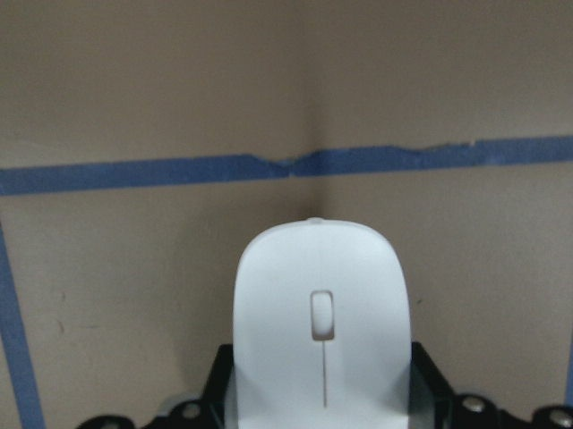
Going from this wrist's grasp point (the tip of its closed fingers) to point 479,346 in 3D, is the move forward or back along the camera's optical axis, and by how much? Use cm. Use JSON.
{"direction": "forward", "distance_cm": 2.0}

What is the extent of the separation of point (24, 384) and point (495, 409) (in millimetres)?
180

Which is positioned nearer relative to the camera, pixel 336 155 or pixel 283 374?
pixel 283 374

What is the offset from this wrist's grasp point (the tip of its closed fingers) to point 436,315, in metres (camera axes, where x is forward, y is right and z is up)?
(0.015, 0.051, 0.015)

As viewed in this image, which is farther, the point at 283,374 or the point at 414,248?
the point at 414,248

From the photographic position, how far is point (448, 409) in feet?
0.367

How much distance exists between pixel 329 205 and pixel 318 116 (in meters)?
0.034

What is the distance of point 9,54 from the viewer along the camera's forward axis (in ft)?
0.479

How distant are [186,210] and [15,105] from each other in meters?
0.071

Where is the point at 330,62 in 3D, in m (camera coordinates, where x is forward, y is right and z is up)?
(0.151, 0.015, 0.055)

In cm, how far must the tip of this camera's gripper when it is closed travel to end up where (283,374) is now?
2.6

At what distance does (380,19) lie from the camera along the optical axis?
149 millimetres

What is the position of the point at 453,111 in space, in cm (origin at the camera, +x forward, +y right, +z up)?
(15.7, 6.2, 3.9)

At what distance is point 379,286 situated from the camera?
139 mm

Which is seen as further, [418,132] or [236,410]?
[418,132]

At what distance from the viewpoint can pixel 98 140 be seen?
15.4 cm

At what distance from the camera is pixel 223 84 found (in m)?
0.151

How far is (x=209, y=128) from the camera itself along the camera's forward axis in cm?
15.5

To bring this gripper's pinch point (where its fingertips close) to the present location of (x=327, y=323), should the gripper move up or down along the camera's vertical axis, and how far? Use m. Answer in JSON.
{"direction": "up", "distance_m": 0.021}

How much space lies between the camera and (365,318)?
0.455 feet

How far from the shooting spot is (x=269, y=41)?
0.488 feet

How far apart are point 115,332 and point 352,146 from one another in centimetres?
12.2

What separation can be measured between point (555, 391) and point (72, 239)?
0.218m

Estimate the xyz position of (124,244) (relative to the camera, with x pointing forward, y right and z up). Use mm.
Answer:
(163, -64, -12)

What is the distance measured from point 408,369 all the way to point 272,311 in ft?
0.159
